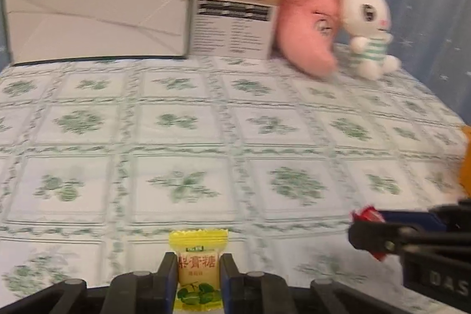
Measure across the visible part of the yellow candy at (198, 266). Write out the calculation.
Physical size ≈ 4.2 cm
Edges: (198, 229), (198, 311)
Apparent size = 311 − 229 = 82 px
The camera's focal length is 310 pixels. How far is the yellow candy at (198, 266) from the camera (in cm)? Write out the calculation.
Distance = focal length × physical size ÷ apparent size = 310 × 4.2 ÷ 82 = 15.9 cm
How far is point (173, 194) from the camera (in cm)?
24.2
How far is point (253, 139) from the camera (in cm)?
30.0
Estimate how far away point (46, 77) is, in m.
0.362
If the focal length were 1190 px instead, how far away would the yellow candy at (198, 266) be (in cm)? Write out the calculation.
Distance = focal length × physical size ÷ apparent size = 1190 × 4.2 ÷ 82 = 61.0 cm
